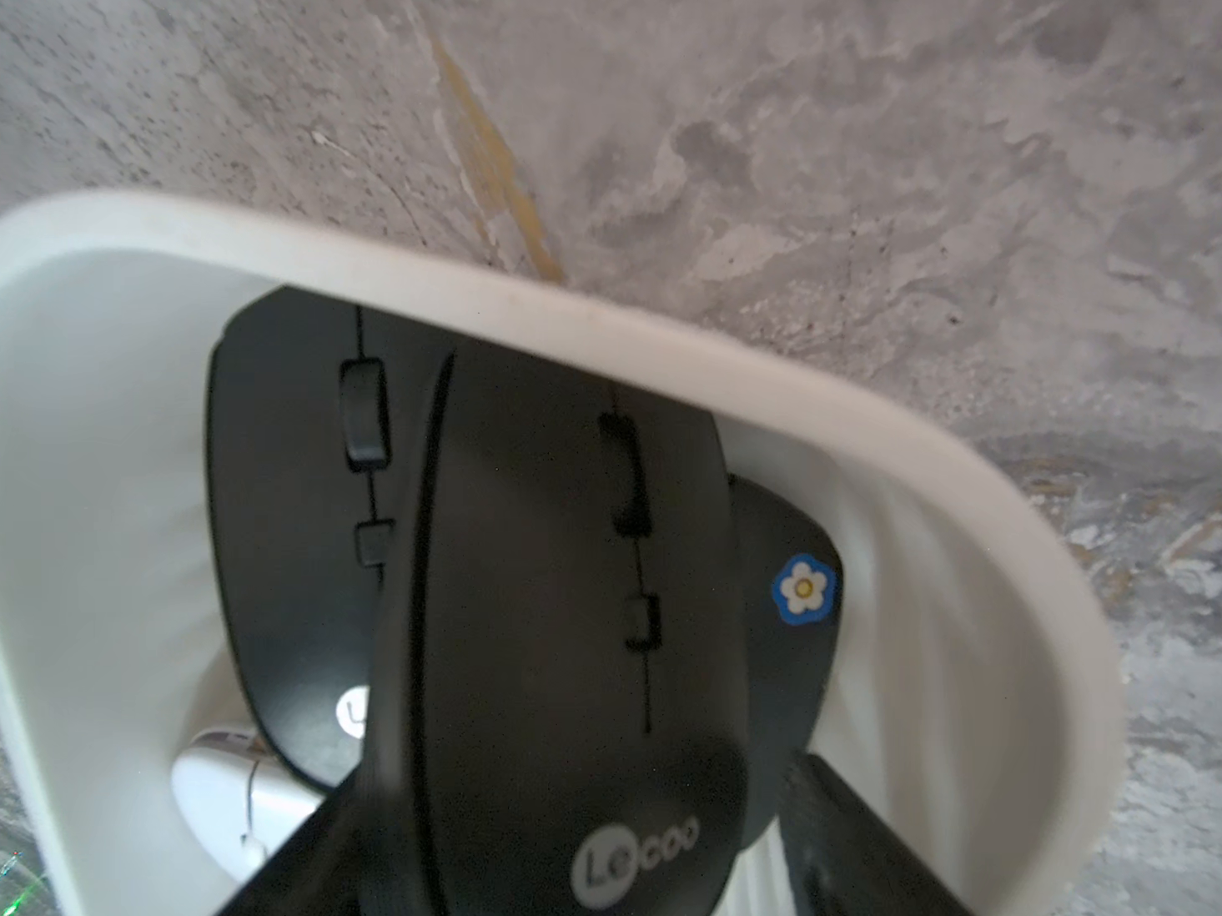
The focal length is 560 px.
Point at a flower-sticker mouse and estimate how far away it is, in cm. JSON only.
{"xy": [803, 585], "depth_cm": 11.0}
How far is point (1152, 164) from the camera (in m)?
0.09
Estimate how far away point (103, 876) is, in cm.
12.5
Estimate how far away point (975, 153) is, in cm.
9.6
